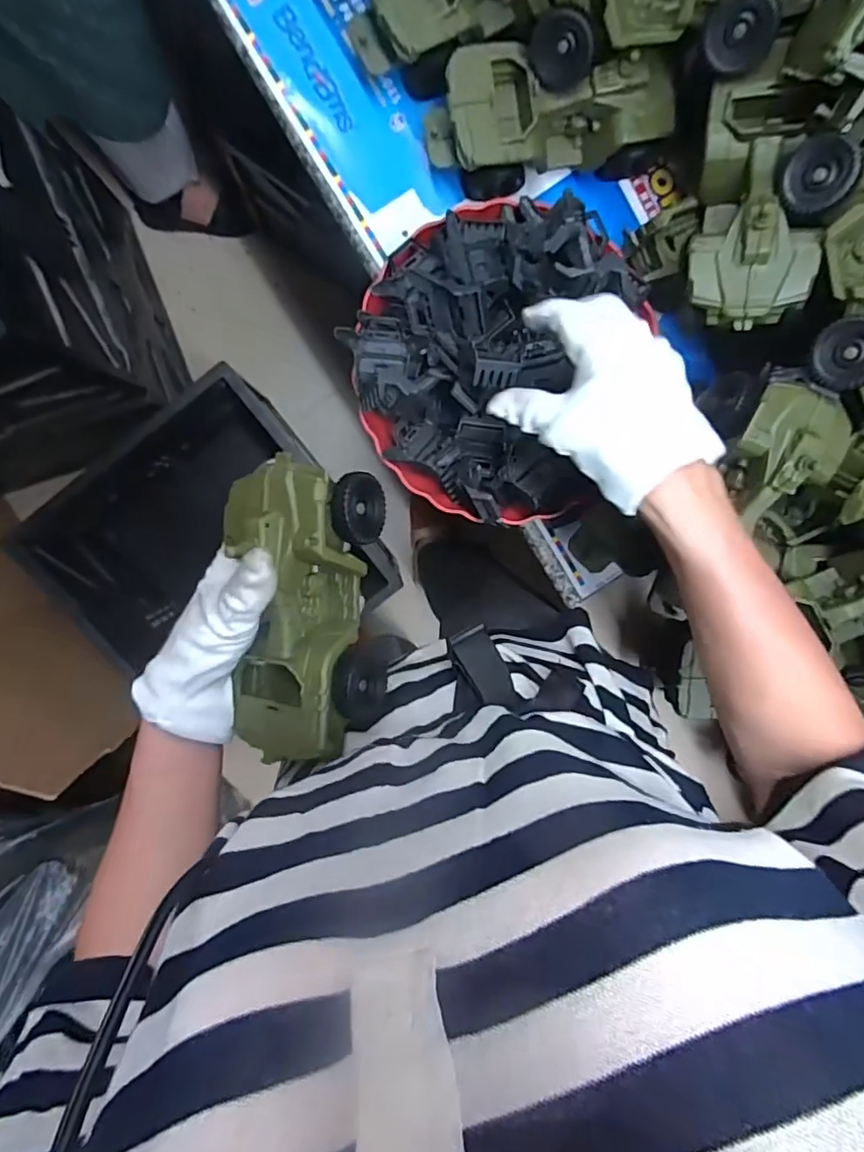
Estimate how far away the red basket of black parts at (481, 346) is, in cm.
45.0
